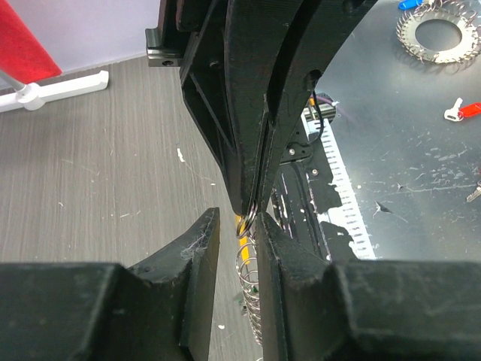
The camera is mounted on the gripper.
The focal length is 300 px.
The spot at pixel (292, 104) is 37.8 cm above the table.
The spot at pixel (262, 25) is 41.7 cm above the table.
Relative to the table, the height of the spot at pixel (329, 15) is 41.2 cm.
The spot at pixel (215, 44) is 39.6 cm above the table.
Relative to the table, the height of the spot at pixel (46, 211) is 0.0 cm.
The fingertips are 34.2 cm off the table.
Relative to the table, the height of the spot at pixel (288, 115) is 37.3 cm.
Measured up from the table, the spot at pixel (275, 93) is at 38.4 cm.
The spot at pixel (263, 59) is 40.3 cm above the table.
